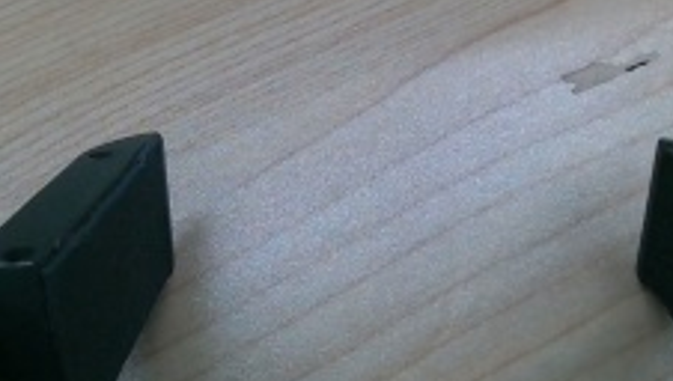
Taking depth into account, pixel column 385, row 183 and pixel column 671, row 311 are 48 mm apart.
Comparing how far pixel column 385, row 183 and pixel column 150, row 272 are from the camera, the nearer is pixel column 150, row 272.
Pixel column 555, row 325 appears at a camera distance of 102 mm.
